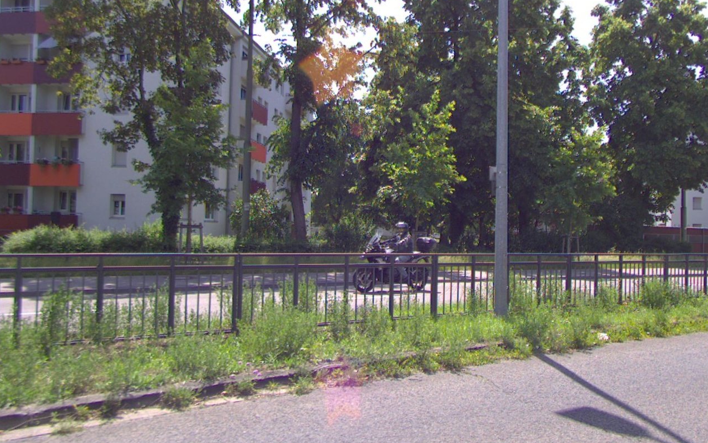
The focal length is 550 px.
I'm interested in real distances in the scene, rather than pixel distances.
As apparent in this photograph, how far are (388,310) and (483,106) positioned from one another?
24119mm

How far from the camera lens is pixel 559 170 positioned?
24472 millimetres

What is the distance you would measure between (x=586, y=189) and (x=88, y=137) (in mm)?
25107

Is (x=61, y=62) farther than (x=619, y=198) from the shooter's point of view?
No

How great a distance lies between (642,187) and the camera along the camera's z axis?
35.4m

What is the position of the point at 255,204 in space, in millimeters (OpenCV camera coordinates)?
(-4183, -707, 23239)

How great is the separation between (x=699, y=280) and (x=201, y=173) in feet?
43.6

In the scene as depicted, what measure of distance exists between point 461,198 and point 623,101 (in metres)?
15.9

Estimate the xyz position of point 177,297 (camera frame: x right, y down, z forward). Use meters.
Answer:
(-2.17, 0.89, 6.76)

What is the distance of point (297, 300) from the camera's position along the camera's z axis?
7.61 m

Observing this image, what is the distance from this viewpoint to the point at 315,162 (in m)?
23.4

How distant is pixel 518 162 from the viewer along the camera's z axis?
26.4m

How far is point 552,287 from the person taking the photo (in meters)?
9.60

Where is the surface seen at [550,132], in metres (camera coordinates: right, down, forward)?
(11.03, -4.81, 30.58)

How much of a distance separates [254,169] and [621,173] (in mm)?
25279

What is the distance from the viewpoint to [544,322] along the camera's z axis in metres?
7.06

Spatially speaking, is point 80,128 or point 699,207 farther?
point 699,207

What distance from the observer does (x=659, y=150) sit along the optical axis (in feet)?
97.6

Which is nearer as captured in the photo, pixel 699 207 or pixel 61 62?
pixel 61 62

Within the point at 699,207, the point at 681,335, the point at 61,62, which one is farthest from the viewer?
the point at 699,207

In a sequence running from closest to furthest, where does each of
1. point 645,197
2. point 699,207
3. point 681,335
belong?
point 681,335
point 645,197
point 699,207

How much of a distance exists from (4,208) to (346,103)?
2016cm

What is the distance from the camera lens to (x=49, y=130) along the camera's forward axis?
30.4m
